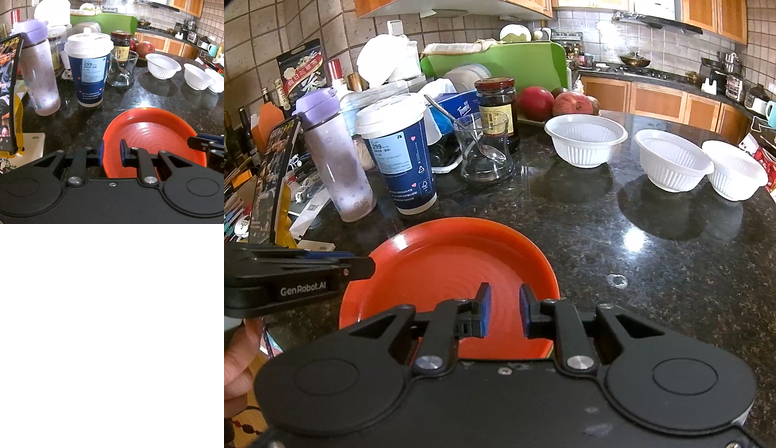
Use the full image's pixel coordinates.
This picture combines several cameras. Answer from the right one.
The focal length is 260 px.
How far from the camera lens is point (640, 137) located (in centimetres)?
34.0

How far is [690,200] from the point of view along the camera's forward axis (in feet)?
1.02

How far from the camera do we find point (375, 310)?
21.3cm

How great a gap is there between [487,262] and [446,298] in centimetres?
5.4

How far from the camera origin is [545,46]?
20.55 inches

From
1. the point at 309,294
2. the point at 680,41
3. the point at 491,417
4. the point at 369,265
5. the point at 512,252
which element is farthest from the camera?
the point at 680,41

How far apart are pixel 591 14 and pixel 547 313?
3265 mm

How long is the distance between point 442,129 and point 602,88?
7.822 ft

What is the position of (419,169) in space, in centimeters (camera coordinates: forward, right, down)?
(30.5, -11.0, -7.3)

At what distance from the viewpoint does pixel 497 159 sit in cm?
37.5

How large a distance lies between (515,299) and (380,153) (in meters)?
0.22

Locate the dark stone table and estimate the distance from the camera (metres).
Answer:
[655, 262], 0.242 metres

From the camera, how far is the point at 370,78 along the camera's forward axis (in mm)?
394

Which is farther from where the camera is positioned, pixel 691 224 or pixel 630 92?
pixel 630 92

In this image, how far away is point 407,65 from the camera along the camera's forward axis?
42.4 cm

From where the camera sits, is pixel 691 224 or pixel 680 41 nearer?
pixel 691 224

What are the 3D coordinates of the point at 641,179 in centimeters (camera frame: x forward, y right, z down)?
(35.8, 20.8, -7.4)

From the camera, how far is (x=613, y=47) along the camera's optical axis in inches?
88.58
